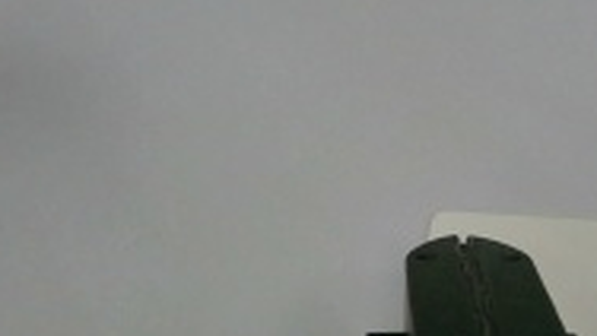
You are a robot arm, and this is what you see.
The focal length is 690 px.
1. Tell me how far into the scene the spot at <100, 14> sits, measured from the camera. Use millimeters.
281 millimeters
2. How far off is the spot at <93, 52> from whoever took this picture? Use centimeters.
26.4 centimeters
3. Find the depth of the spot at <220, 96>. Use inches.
9.2 inches
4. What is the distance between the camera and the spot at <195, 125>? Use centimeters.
22.7 centimeters
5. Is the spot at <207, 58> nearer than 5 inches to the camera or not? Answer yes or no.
no
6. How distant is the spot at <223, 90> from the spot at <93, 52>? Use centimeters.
5.7 centimeters
